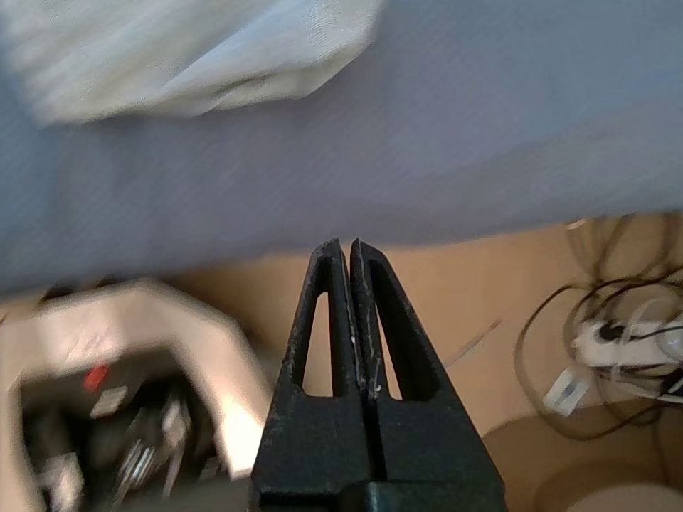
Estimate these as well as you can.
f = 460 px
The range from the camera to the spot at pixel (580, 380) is 94.5 centimeters.
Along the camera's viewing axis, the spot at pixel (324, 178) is 32.9 centimeters out.
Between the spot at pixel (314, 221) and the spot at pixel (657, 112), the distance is 28.0 centimeters.
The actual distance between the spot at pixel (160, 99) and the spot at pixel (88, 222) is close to 10.5 centimeters.
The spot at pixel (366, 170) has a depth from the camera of 33.0 centimeters.
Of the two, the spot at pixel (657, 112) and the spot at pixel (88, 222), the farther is the spot at pixel (657, 112).
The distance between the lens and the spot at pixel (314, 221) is 34.2 centimeters.
